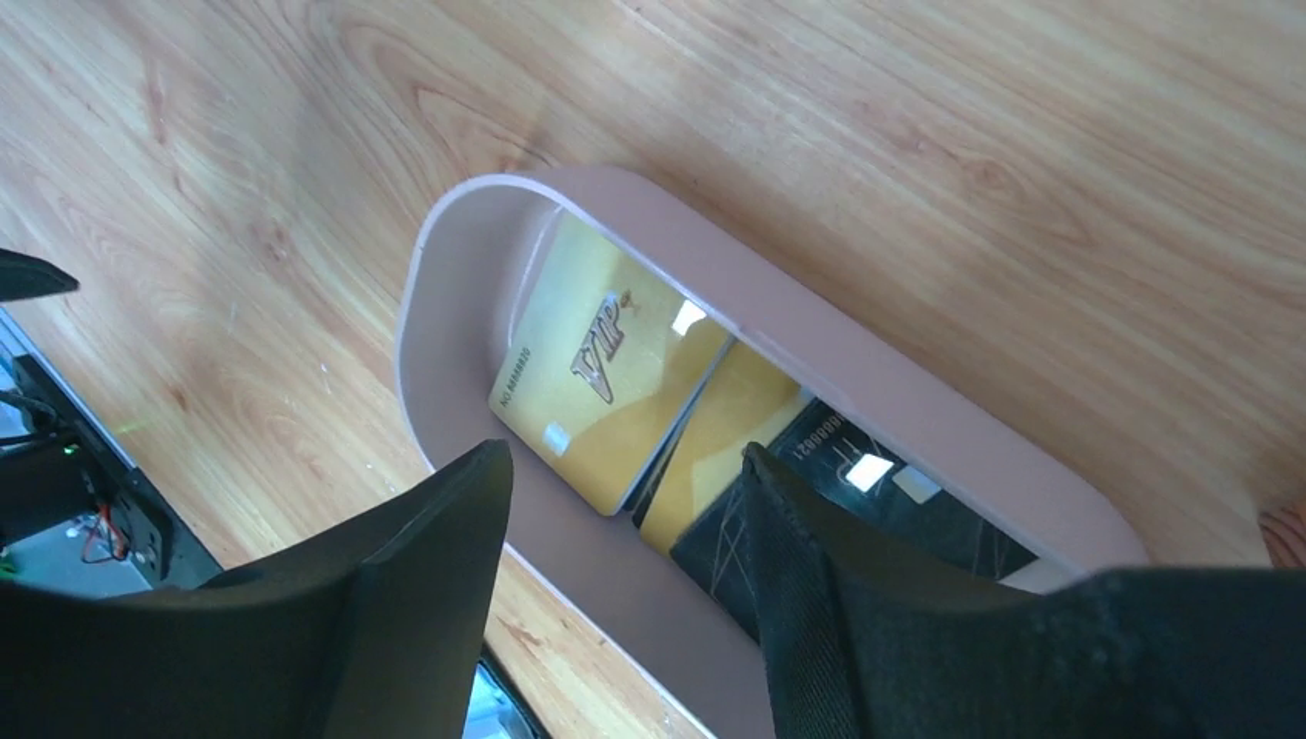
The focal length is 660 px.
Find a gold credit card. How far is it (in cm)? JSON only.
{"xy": [613, 347], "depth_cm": 17.9}
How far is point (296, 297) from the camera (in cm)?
28.4
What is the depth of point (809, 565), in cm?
8.3
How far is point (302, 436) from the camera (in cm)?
32.0
